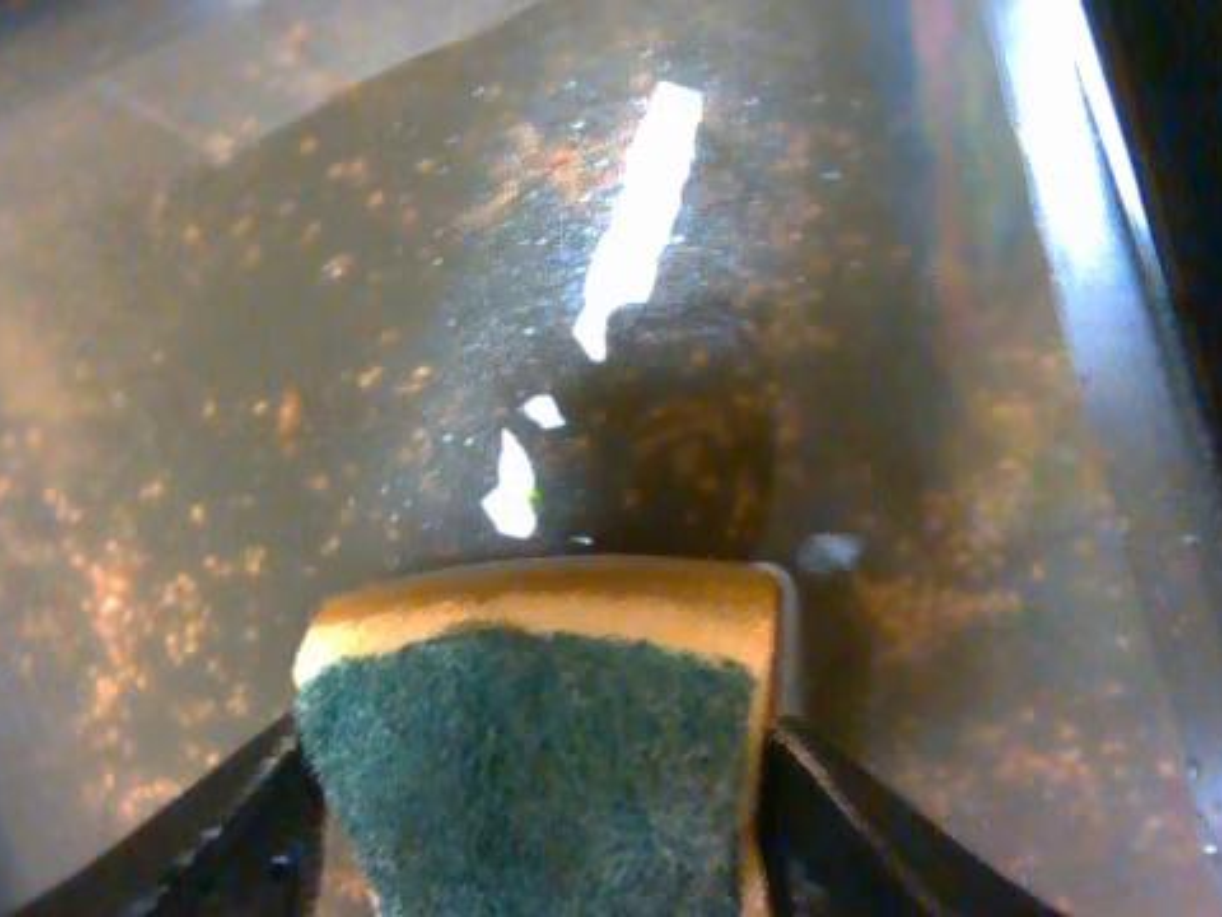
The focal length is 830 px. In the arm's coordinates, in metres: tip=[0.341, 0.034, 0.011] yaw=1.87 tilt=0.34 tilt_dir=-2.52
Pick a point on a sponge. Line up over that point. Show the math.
Sponge: pixel (543, 750)
Spot straight below the gripper: (535, 758)
Gap right in the picture: about 0.002 m
Gap up in the picture: about 0.006 m
Picture right, in the arm's axes = (cos(yaw), sin(yaw)) = (cos(1.87), sin(1.87)) = (-0.295, 0.956)
Picture up, in the arm's axes = (-sin(yaw), cos(yaw)) = (-0.956, -0.295)
Move = gap right * picture right + gap up * picture up = 0.002 * (-0.295, 0.956) + 0.006 * (-0.956, -0.295) = (-0.006, 0.000) m
Target = tip + move = (0.341, 0.034) + (-0.006, 0.000) = (0.335, 0.034) m
Length of the move = sqrt((-0.006)^2 + 0.000^2) = 0.006 m
Lined up before moving (within 0.02 m)? 0.006 < 0.02, so yes
